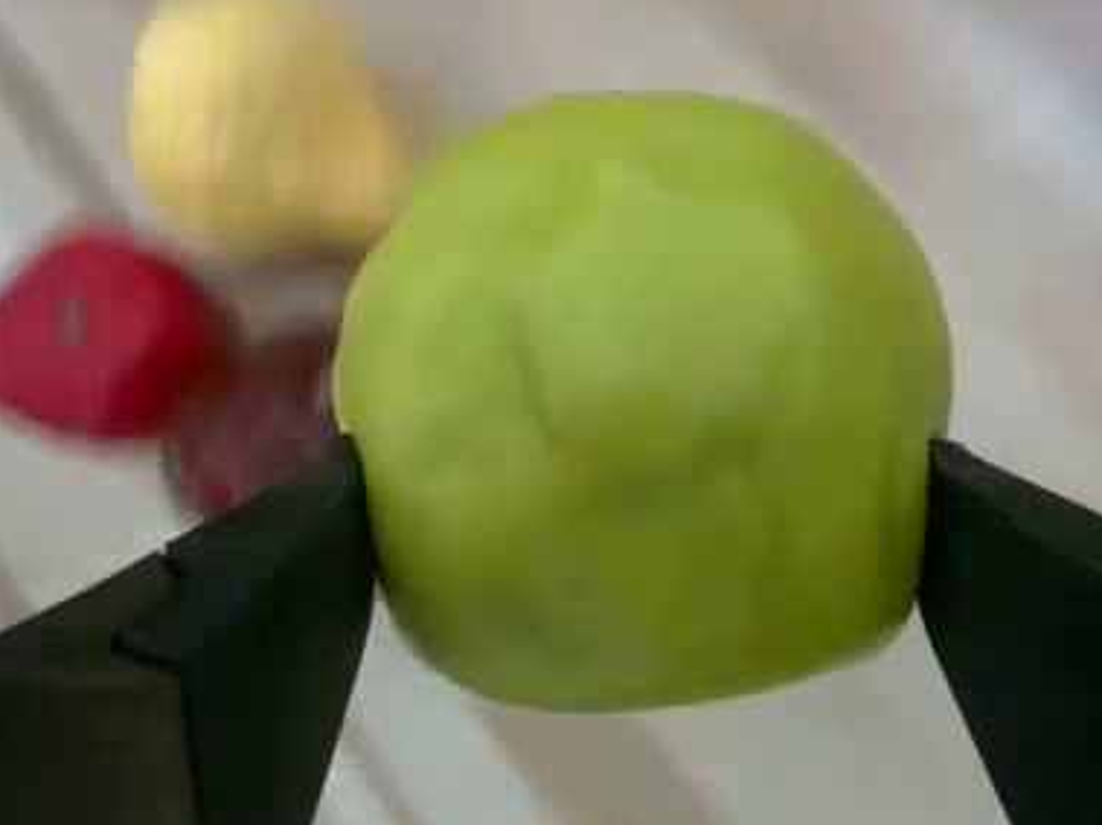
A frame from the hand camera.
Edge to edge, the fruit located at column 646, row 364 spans 64 millimetres.
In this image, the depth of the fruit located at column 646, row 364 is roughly 83 millimetres.
